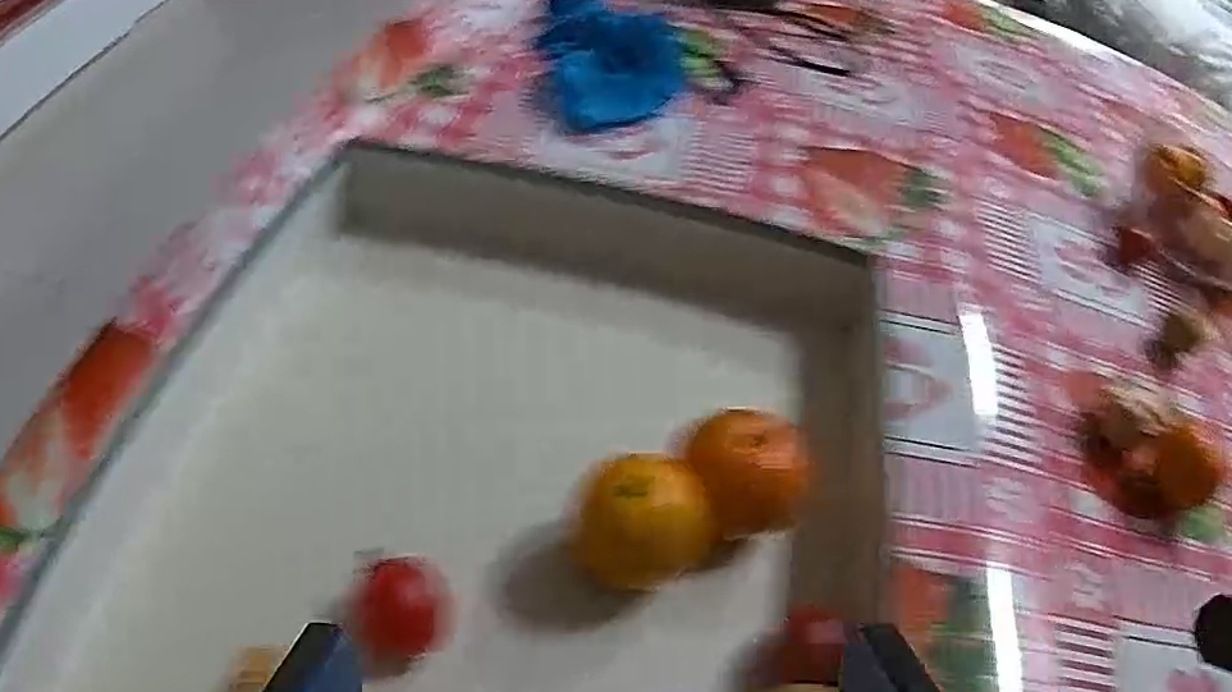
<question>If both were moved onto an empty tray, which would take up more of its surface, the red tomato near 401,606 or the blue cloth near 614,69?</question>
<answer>the blue cloth</answer>
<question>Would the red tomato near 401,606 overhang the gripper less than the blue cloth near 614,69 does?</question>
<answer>yes</answer>
